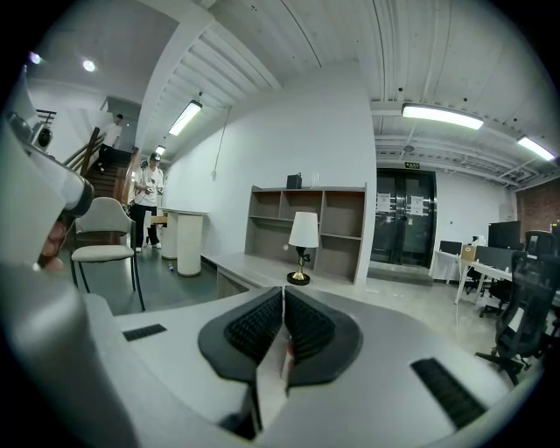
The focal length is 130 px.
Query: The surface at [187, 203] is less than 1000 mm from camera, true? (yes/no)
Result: no
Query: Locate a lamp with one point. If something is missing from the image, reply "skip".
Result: [303, 245]
